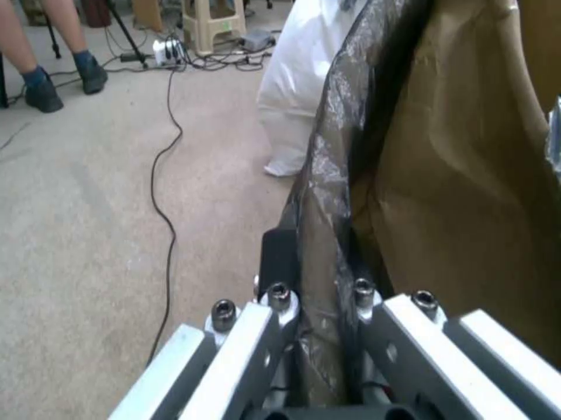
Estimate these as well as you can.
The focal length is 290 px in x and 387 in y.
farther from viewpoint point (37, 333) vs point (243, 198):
point (243, 198)
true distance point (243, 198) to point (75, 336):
49.7 centimetres
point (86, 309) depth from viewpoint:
64.7 centimetres
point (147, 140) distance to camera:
113.8 centimetres
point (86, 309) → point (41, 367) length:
11.1 centimetres
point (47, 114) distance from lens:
128.2 centimetres
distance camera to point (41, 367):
56.2 centimetres
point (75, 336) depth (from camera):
60.3 centimetres
